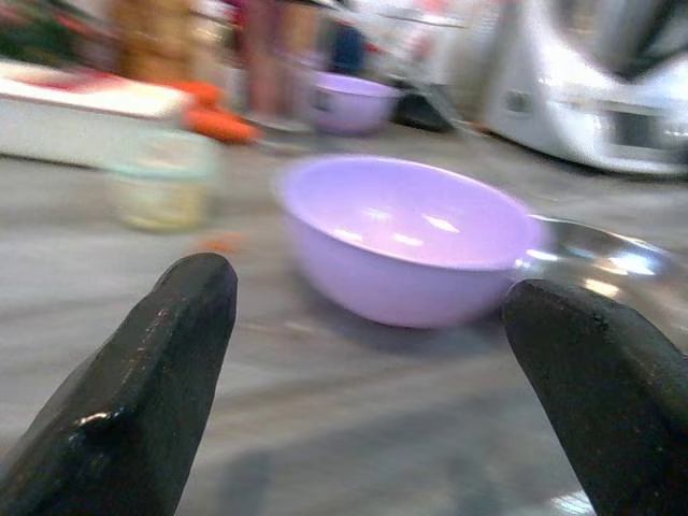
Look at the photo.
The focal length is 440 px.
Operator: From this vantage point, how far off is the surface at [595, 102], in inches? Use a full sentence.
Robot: The estimated depth of the surface at [595, 102] from the camera is 23.5 inches.
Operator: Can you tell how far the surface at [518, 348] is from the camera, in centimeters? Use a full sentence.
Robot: In camera coordinates, the surface at [518, 348] has a depth of 9.8 centimeters.
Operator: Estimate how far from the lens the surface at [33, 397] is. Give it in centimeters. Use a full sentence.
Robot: The distance from the camera to the surface at [33, 397] is 16.3 centimeters.
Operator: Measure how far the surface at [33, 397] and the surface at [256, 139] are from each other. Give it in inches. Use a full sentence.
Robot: A straight line from the surface at [33, 397] to the surface at [256, 139] would be 14.0 inches long.
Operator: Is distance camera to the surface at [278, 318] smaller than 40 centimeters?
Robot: yes
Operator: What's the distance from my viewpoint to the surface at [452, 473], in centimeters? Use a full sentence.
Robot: In this image, the depth of the surface at [452, 473] is roughly 16.3 centimeters.
